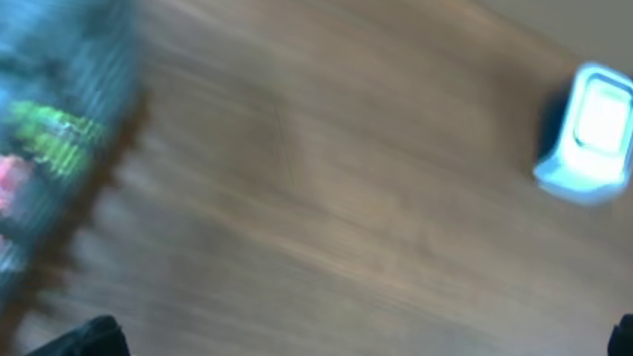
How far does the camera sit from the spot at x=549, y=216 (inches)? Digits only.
21.1
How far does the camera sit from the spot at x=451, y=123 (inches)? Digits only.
21.2
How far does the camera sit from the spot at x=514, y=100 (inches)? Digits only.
22.4
